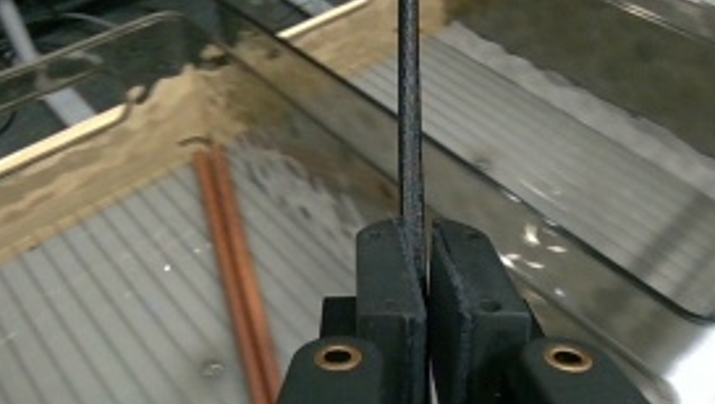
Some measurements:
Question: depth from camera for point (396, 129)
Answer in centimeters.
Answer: 22.6 centimeters

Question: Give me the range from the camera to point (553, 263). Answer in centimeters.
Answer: 19.2 centimeters

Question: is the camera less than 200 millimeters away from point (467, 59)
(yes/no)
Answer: no

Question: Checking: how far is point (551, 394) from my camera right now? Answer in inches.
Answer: 2.3 inches

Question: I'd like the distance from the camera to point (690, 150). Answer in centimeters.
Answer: 31.3 centimeters

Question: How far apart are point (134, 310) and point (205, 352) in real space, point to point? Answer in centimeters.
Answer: 3.9 centimeters

